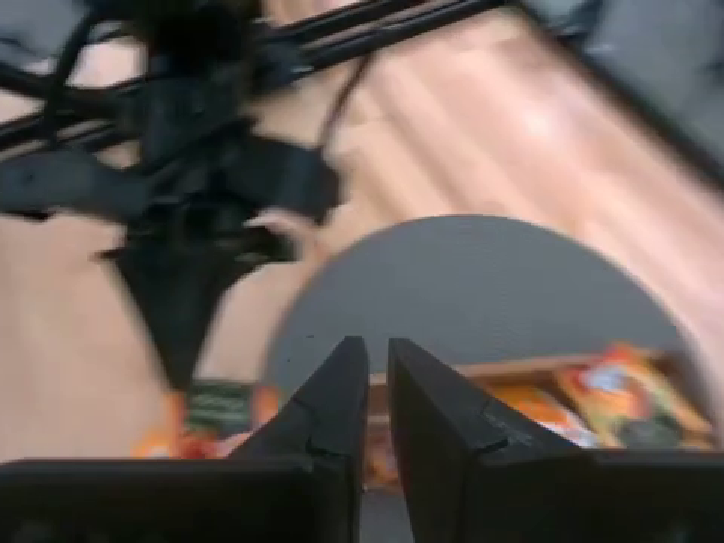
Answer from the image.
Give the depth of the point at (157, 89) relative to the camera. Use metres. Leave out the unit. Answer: 0.237
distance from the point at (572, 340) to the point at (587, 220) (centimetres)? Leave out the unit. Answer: 13.4
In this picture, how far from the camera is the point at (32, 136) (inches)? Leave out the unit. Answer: 20.3
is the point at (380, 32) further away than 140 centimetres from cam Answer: no
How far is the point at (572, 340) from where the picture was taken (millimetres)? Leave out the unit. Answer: 433
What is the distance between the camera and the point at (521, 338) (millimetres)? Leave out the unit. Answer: 432
